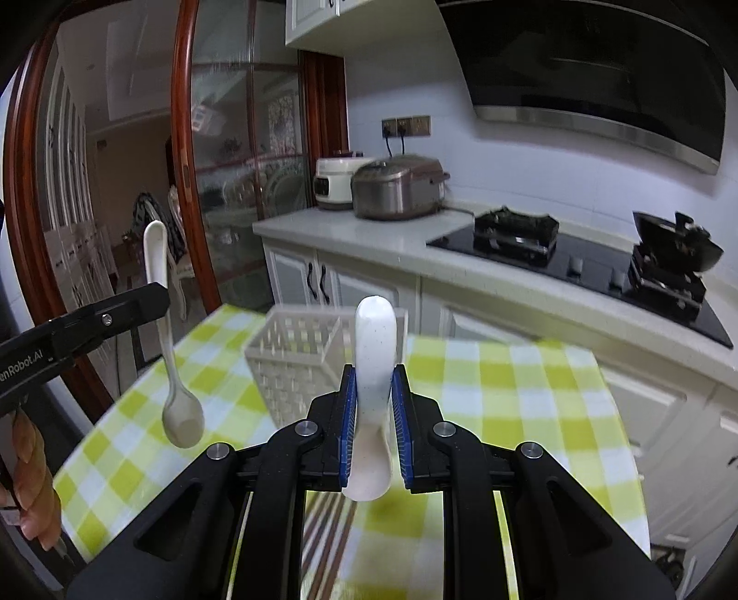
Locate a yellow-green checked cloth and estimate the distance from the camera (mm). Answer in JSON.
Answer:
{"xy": [507, 392], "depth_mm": 367}

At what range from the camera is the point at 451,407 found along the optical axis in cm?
35.7

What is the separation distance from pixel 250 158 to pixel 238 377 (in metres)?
1.119

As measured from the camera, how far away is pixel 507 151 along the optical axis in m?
0.853

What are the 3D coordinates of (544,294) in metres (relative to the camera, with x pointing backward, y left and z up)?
(-0.433, -0.305, 0.018)

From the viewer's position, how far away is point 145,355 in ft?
5.311

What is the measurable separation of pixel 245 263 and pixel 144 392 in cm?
99.8

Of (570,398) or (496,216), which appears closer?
(570,398)

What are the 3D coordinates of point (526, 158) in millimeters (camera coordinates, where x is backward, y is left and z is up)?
(-816, -562, 528)

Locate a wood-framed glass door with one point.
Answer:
[221, 184]

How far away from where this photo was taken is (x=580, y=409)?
0.313 metres

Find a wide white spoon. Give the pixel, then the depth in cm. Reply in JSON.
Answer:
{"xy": [374, 341], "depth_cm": 11.4}

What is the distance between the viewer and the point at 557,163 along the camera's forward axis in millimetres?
744

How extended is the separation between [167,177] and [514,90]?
18.580 feet

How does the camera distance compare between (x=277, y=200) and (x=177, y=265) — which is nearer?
(x=277, y=200)

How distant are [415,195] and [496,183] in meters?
0.360

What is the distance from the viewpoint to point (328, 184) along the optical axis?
3.502ft

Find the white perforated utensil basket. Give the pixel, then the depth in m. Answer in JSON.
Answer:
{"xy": [295, 365], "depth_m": 0.240}

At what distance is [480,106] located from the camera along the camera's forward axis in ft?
2.465

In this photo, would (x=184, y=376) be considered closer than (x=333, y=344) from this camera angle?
No

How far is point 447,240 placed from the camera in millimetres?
672
